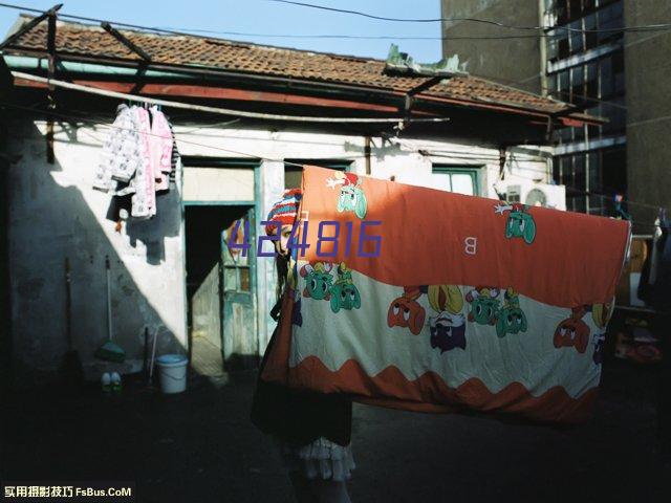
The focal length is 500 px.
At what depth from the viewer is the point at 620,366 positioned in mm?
7676

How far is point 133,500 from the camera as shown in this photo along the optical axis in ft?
12.6

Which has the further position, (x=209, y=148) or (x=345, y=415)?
(x=209, y=148)

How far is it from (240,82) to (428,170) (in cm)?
347

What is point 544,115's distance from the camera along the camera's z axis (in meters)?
9.08

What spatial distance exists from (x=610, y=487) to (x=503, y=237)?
2529mm

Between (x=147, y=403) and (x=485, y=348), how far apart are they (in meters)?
4.74

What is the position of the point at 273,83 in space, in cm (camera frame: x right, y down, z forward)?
(-88, -237, 702)

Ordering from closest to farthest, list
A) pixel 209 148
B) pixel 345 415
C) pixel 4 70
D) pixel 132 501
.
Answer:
pixel 345 415 < pixel 132 501 < pixel 4 70 < pixel 209 148

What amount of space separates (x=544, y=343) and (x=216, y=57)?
688 cm

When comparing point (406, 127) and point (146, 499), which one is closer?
point (146, 499)

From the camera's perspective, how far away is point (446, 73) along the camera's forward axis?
698 cm

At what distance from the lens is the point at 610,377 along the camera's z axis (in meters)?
7.10

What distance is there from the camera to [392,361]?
2.62 meters

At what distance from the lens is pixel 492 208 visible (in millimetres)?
2895

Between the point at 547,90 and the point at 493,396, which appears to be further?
the point at 547,90

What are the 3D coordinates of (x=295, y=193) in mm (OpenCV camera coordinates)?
(-224, -322, 2758)

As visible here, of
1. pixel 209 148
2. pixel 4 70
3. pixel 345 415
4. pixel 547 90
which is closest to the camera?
pixel 345 415

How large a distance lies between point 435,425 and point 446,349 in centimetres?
290

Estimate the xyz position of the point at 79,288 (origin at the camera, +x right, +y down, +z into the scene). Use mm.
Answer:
(-3325, 483, 6457)

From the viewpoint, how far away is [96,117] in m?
6.53

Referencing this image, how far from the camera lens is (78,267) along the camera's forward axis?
645cm

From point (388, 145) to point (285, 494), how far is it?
5812 millimetres
